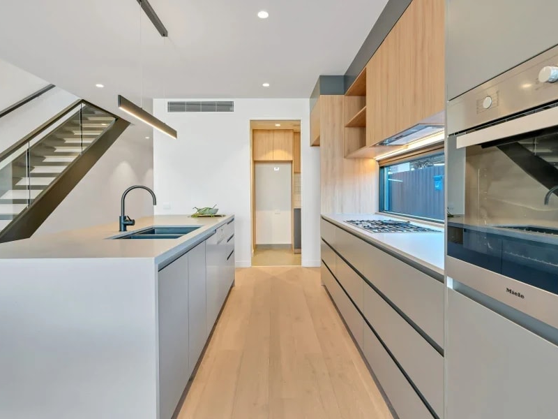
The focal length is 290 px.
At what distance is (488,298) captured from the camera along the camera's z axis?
2.85 ft

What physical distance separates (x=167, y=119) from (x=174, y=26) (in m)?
2.27

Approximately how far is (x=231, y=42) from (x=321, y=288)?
311 cm

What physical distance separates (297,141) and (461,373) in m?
5.56

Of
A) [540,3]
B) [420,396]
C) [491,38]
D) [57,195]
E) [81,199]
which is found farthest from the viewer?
[81,199]

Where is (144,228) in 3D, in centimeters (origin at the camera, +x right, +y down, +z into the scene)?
(-114, 16, 246)

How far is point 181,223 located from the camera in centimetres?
282

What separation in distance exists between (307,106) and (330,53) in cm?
157

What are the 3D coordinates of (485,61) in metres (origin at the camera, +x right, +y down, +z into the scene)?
(0.61, -0.44, 0.86)

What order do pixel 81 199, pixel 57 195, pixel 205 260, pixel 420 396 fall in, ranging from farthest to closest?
pixel 81 199 > pixel 57 195 > pixel 205 260 > pixel 420 396

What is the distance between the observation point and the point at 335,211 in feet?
12.6

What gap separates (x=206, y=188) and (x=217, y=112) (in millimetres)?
1310

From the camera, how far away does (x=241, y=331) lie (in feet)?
8.61

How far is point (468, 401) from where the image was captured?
93cm

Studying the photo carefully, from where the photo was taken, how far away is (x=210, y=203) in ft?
16.2

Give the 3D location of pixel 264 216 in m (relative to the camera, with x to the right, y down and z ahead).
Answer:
(-0.32, 0.16, 6.54)

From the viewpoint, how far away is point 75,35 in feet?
9.91

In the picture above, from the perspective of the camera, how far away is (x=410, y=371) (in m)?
1.33

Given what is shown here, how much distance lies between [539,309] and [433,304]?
50 centimetres

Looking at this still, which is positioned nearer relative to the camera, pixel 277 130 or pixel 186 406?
pixel 186 406

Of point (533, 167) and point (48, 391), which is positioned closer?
point (533, 167)

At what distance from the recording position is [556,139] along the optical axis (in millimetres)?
654

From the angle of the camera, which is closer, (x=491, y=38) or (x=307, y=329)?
(x=491, y=38)
